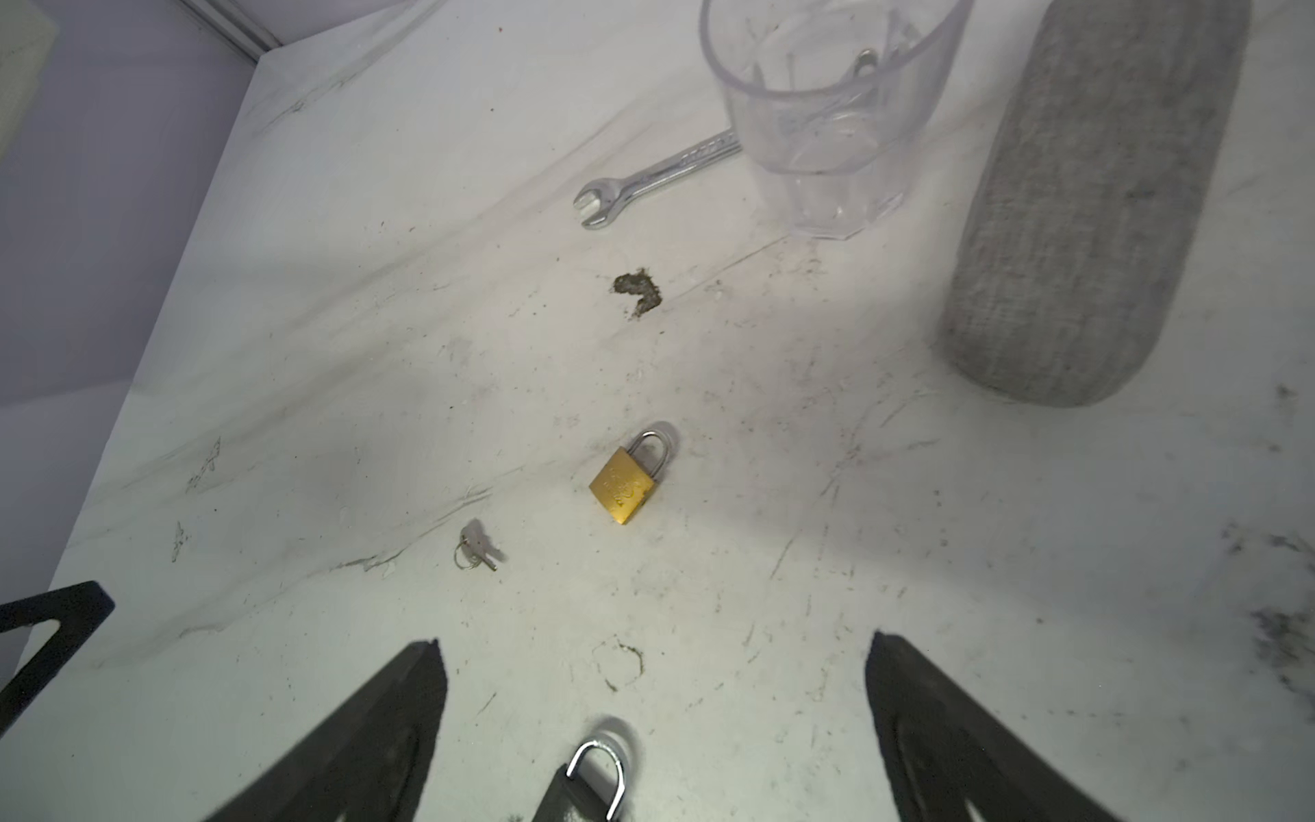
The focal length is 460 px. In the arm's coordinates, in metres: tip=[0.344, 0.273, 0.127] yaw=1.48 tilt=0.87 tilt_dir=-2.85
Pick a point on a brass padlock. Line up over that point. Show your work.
Brass padlock: pixel (623, 483)
Spot straight below the gripper: (751, 612)
Error right in the image ≈ -0.052 m
Error up in the image ≈ 0.051 m
Image right, in the arm's axes = (cos(yaw), sin(yaw)) = (cos(1.48), sin(1.48)) = (0.091, 0.996)
Image up, in the arm's axes = (-sin(yaw), cos(yaw)) = (-0.996, 0.091)
Move = error right × image right + error up × image up = -0.052 × (0.091, 0.996) + 0.051 × (-0.996, 0.091) = (-0.056, -0.047) m
Target = tip + move = (0.344, 0.273) + (-0.056, -0.047) = (0.288, 0.226) m
Length of the move = √((-0.056)² + (-0.047)²) = 0.073 m
Lined up before moving (within 0.02 m)? 0.073 ≥ 0.02, so no
